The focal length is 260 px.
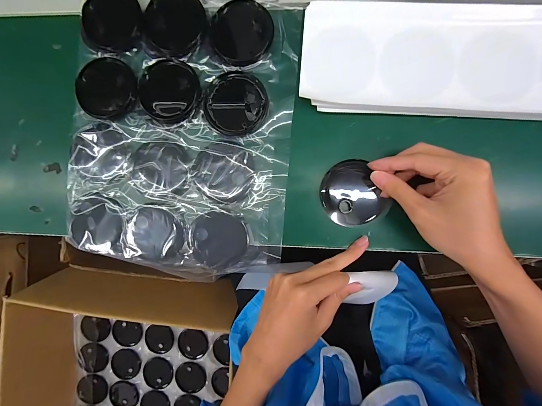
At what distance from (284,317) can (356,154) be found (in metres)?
0.209

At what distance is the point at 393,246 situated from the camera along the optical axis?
0.312 meters

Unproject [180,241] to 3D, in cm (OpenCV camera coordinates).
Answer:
(-11.4, 4.9, 32.3)

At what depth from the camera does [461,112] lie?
11.62 inches

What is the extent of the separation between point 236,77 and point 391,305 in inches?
16.51

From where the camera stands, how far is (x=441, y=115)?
0.300 metres

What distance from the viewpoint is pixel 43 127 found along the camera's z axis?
0.348 m

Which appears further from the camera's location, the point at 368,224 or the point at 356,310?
the point at 356,310

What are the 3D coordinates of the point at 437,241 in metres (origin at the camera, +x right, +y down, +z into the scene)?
(0.162, 0.037, 0.248)

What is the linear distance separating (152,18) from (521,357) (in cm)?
57.7

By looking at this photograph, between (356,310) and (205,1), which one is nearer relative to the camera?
(205,1)

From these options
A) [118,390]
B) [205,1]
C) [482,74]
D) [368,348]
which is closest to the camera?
[482,74]

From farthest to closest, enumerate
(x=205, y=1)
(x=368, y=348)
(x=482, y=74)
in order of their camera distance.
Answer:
1. (x=368, y=348)
2. (x=205, y=1)
3. (x=482, y=74)

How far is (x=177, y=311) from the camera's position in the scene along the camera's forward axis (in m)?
0.531

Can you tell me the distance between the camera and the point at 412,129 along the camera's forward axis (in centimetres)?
31.1

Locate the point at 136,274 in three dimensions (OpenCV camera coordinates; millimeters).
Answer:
(-296, 158, 564)

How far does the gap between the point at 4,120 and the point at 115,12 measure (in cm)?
21.3

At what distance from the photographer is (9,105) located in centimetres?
34.8

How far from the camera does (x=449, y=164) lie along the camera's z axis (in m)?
0.234

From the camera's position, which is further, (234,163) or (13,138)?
(13,138)

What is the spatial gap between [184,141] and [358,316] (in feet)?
1.261

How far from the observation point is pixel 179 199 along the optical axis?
1.045ft

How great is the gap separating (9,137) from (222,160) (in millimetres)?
303
